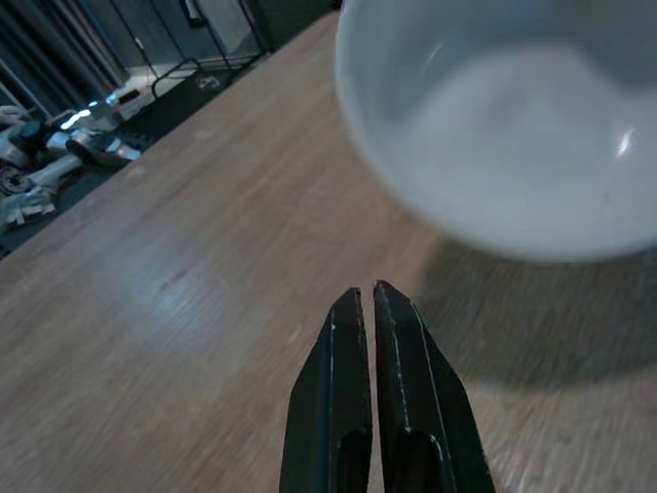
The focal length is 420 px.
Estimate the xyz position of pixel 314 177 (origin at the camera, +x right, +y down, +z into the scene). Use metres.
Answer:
(-0.013, -0.049, 0.304)

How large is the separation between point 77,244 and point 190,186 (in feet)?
0.35

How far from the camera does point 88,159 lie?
43.83 inches

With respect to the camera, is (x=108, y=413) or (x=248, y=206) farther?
(x=248, y=206)

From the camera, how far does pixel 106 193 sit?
0.41 m

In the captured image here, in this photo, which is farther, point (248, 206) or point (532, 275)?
point (248, 206)

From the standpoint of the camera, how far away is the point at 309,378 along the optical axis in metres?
0.08

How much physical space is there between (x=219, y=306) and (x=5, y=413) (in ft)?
0.43

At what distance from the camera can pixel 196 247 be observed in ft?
0.95

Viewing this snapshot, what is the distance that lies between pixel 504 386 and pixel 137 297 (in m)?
0.22

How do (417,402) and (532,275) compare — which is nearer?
(417,402)

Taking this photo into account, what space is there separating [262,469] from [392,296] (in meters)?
0.11

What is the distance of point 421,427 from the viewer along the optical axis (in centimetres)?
6.4

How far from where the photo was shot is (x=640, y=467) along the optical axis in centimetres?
12.5

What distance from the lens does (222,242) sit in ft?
0.93

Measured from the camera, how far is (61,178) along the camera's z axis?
1.10 metres

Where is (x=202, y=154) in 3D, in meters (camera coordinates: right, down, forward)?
(-0.125, -0.087, 0.401)

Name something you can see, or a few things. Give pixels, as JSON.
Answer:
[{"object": "bowl", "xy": [513, 134]}]
